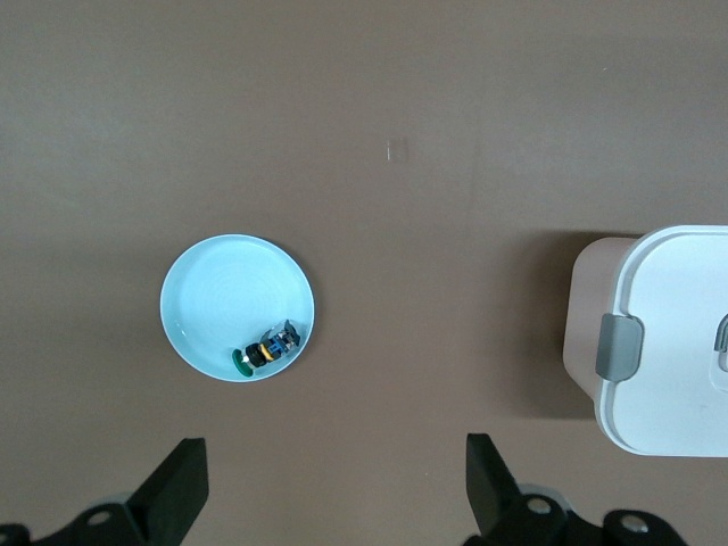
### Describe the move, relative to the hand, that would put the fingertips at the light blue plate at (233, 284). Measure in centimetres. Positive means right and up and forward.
-15.6, 2.0, 38.5

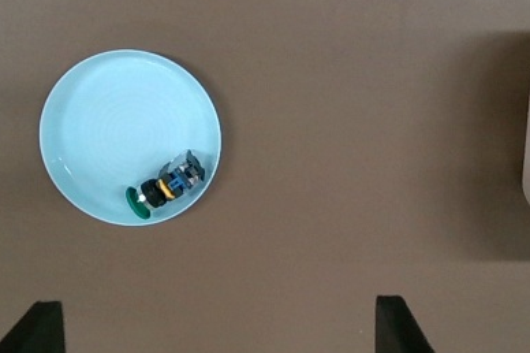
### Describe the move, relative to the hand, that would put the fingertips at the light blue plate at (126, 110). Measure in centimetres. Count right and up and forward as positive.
-12.7, 2.6, 39.2

